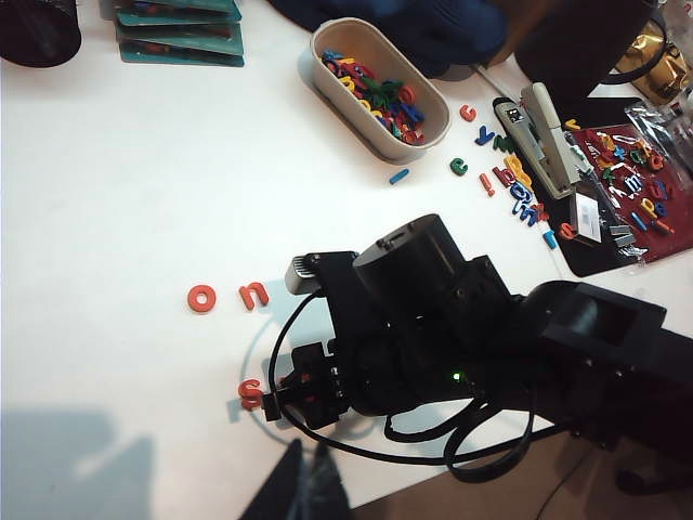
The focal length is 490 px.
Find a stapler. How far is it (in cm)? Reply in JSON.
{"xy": [531, 121], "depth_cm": 70.0}
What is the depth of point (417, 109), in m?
0.624
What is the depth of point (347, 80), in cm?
59.2
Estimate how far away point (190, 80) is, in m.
0.535
